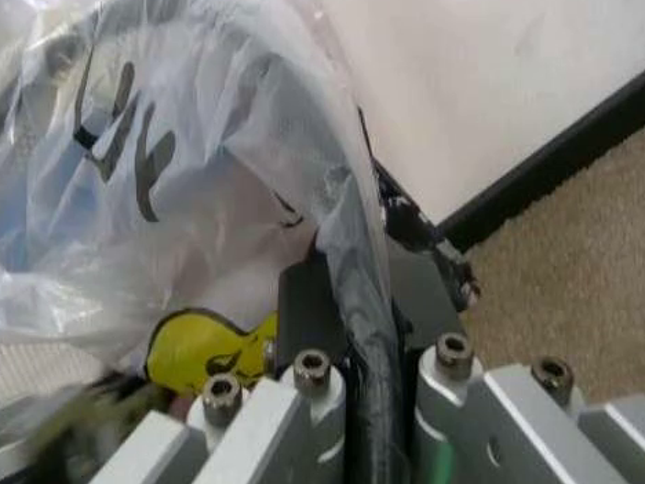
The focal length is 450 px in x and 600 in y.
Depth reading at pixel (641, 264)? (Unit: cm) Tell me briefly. Close to 44.9 centimeters.
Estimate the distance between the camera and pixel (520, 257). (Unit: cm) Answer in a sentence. I'd estimate 50.8 centimeters.
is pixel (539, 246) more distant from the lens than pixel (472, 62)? Yes.
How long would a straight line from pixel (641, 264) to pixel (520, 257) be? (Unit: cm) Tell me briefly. Straight line: 10.8 centimeters.
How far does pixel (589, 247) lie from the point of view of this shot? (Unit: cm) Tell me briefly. Around 48.0 centimeters.
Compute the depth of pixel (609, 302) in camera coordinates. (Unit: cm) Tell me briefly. Close to 44.6 centimeters.
